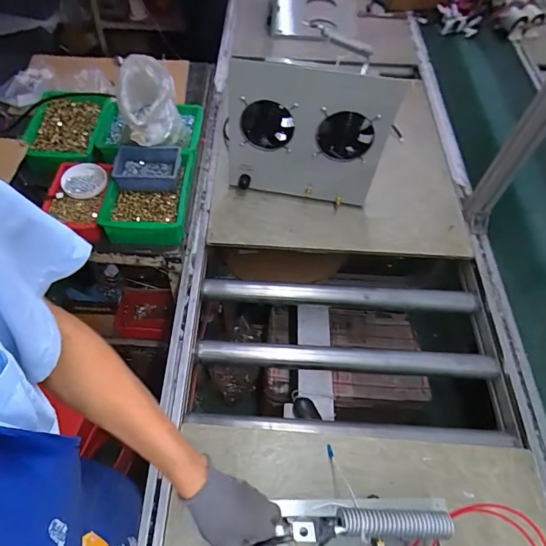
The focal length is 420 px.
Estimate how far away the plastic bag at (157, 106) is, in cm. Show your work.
Edge pixels: (133, 54), (161, 146)
True span ~ 22.0 cm
Apparent span = sqrt((161 - 133)**2 + (146 - 54)**2) = 96 px
Depth = focal length * true span / apparent span = 420 * 22.0 / 96 = 96.2 cm
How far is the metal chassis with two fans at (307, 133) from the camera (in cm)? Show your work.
Edge pixels: (226, 94), (395, 121)
True span ~ 36.3 cm
Apparent span = sqrt((395 - 226)**2 + (121 - 94)**2) = 171 px
Depth = focal length * true span / apparent span = 420 * 36.3 / 171 = 89.2 cm
